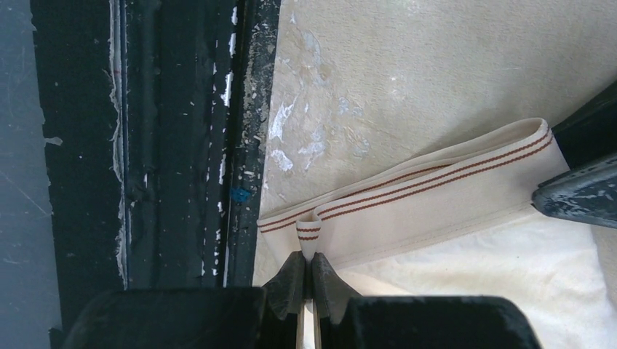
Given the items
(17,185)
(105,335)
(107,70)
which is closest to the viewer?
(105,335)

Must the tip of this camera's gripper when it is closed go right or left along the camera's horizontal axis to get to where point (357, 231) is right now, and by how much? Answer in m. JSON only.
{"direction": "right", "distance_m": 0.027}

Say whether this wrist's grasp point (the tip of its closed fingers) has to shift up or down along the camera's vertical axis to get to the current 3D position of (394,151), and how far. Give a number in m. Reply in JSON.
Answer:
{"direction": "up", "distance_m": 0.051}

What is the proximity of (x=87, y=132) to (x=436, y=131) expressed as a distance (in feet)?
0.65

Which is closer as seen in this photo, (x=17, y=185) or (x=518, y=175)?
(x=518, y=175)

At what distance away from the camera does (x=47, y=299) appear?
0.22 metres

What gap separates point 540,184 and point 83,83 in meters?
0.24

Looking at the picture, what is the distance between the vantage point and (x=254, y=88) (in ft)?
0.57

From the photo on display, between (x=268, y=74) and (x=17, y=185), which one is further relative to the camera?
(x=17, y=185)

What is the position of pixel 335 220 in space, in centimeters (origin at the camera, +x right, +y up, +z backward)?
(1.2, -2.4, -17.7)

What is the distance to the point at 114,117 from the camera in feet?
0.58

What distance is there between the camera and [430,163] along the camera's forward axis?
0.542ft

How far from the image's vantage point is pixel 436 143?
0.17 metres

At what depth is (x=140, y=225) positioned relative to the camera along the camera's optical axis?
199 millimetres

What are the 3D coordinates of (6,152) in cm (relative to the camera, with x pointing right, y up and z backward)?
(-18.9, 1.6, -19.2)

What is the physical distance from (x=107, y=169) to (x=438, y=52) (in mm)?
196

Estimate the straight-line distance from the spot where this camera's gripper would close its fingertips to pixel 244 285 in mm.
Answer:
85

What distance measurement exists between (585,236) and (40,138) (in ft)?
1.01

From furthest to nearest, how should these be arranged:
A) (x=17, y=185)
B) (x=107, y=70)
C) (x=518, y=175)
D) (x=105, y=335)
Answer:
1. (x=17, y=185)
2. (x=107, y=70)
3. (x=518, y=175)
4. (x=105, y=335)

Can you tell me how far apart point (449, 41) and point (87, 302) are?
281mm

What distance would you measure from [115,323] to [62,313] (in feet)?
0.87

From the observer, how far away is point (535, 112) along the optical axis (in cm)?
15.7

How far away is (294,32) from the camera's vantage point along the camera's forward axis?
0.528ft

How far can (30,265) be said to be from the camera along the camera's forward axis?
0.708 feet

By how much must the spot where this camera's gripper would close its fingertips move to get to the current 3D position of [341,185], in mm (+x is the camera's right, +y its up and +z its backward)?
(18, 32, -35)

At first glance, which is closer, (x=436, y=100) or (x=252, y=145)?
(x=436, y=100)

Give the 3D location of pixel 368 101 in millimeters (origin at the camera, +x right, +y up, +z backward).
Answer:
(29, 41, -166)
